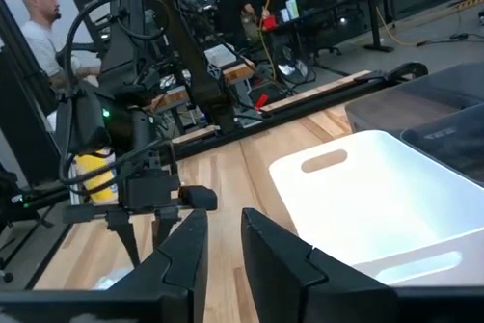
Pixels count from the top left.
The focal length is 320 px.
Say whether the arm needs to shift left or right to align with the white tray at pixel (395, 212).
Relative to the gripper, the white tray at pixel (395, 212) is on the right.
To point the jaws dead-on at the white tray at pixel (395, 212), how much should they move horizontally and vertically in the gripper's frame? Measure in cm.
The alignment correction needed for the white tray at pixel (395, 212) in the gripper's frame is 21 centimetres to the right and 11 centimetres down.
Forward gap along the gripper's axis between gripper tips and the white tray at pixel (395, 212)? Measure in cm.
Moving straight along its axis, the tool tip reaches the level of the white tray at pixel (395, 212) after 21 centimetres.
